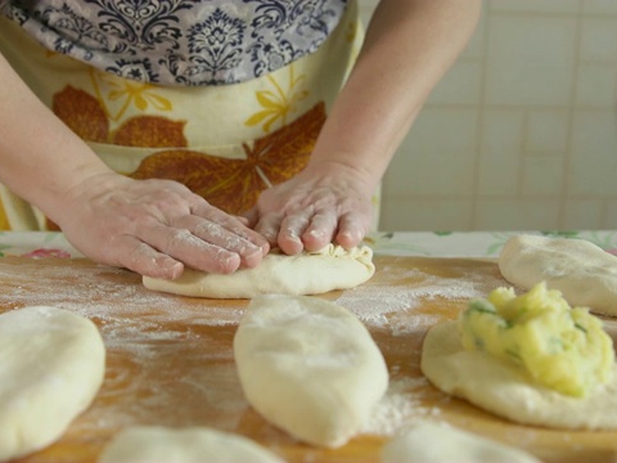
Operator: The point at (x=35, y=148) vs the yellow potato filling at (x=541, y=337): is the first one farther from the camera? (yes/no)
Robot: Yes.
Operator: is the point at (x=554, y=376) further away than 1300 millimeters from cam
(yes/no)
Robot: No.
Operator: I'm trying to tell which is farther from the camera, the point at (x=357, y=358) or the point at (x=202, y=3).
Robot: The point at (x=202, y=3).
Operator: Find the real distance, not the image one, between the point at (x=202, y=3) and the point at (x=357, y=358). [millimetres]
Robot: 450 millimeters.
